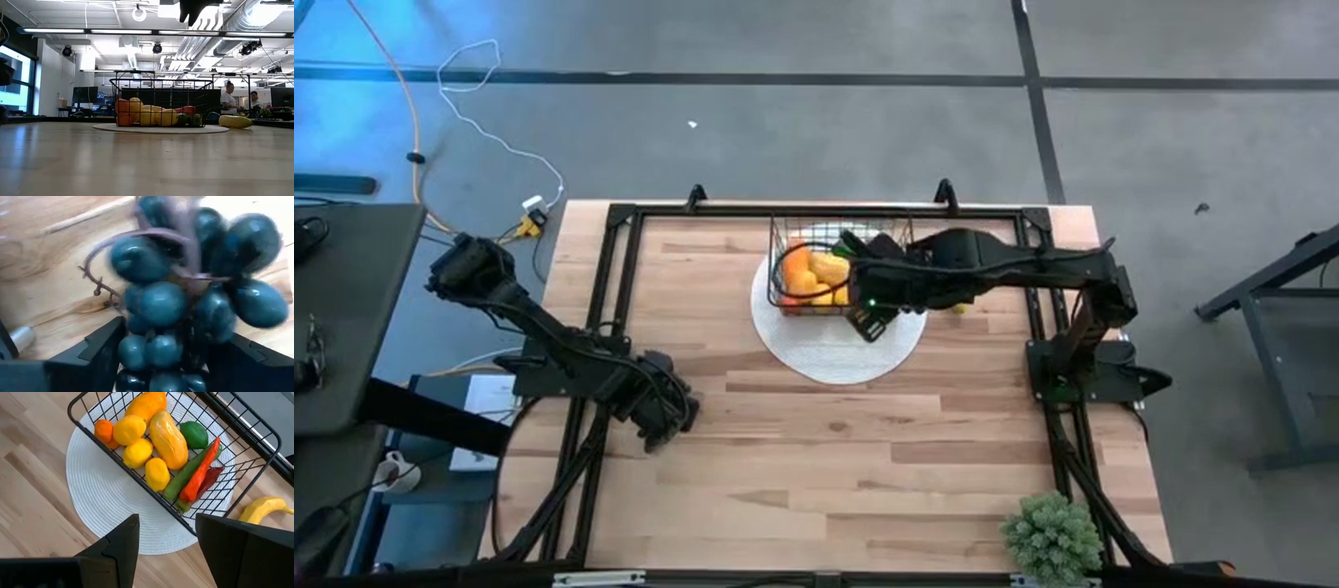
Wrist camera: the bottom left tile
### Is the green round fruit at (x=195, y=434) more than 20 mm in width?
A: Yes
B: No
A

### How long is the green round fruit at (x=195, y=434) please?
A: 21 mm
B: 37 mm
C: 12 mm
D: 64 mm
D

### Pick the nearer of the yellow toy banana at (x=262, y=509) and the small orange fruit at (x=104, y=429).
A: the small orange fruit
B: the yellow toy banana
A

